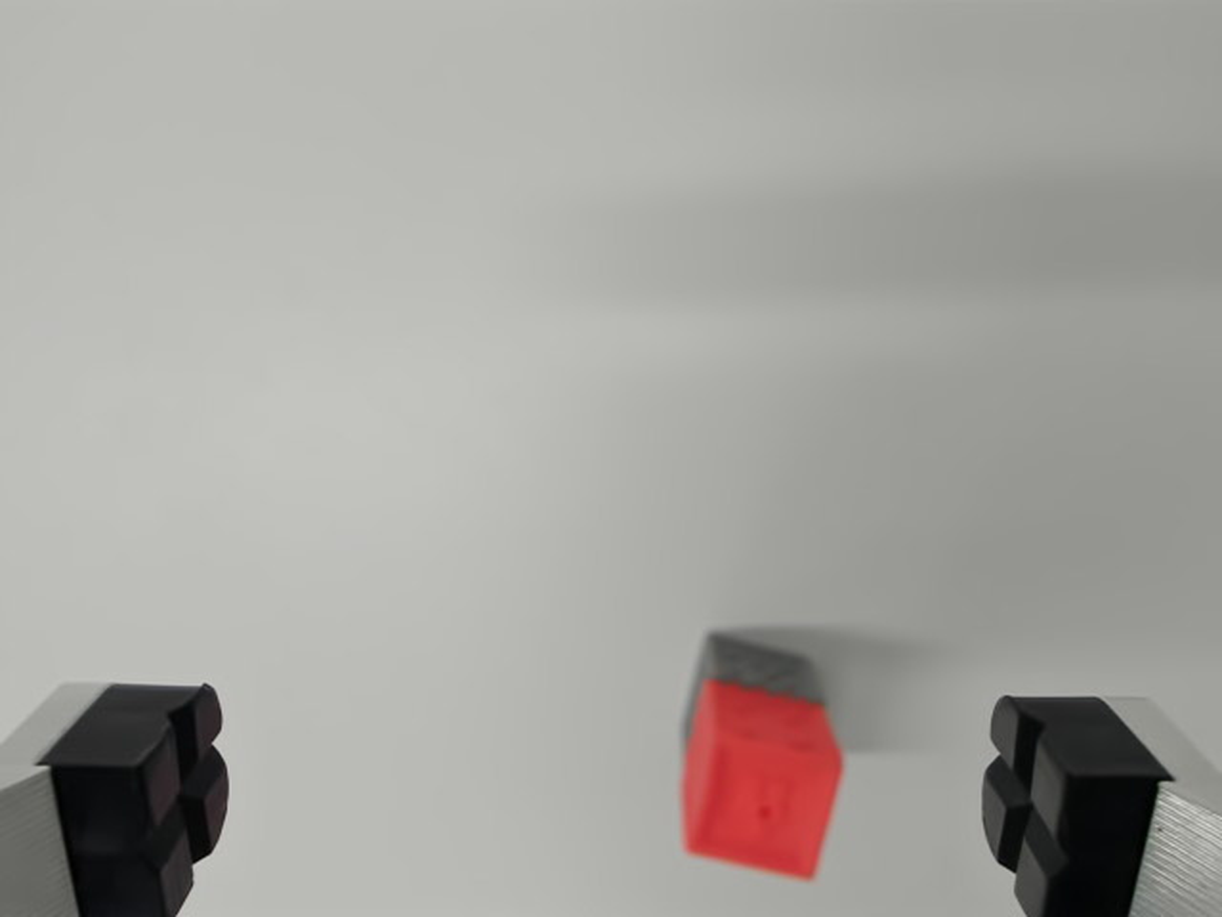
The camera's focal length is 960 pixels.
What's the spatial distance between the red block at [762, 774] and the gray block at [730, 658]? 8.4 centimetres
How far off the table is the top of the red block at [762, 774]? 10.6 centimetres
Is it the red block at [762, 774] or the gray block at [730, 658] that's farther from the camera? The gray block
